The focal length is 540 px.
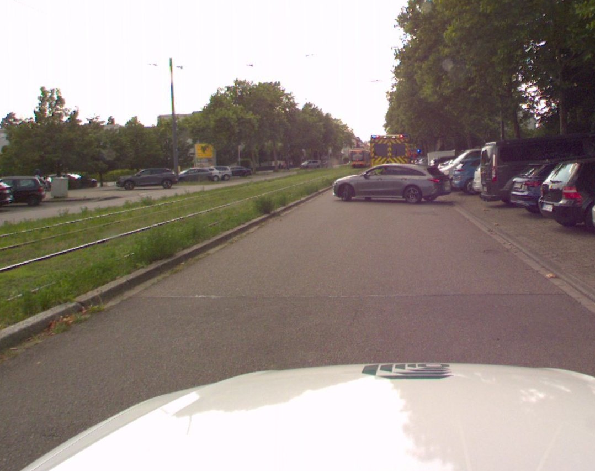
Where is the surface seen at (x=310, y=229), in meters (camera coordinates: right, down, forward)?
(0.39, -0.14, 12.26)

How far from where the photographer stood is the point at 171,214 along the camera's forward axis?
57.5 feet

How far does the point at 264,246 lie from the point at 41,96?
4173 centimetres

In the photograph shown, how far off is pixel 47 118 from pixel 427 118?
1432 inches

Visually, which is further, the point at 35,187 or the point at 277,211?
the point at 35,187

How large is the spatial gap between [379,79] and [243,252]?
40058mm

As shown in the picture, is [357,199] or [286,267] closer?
[286,267]

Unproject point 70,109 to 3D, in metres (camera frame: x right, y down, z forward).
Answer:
(-17.67, -10.19, 46.27)

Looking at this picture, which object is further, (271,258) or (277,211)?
(277,211)

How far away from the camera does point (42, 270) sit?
9.00m

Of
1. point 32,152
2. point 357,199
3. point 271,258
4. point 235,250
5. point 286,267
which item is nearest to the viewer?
point 286,267

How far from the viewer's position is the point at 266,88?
2988 inches

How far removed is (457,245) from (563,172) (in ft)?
10.3

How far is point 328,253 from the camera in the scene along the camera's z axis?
30.1 feet

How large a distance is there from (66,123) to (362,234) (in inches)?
1697

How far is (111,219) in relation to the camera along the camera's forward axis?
1631cm

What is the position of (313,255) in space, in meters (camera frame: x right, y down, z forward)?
(0.34, 0.31, 9.00)

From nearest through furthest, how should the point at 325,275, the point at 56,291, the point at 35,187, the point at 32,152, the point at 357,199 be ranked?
the point at 56,291 < the point at 325,275 < the point at 357,199 < the point at 35,187 < the point at 32,152

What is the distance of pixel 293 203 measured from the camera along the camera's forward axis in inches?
735

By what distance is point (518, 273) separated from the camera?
6960mm

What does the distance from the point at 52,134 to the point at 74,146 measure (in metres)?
3.41

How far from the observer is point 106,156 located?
5064 centimetres

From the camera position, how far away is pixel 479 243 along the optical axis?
9.49 m
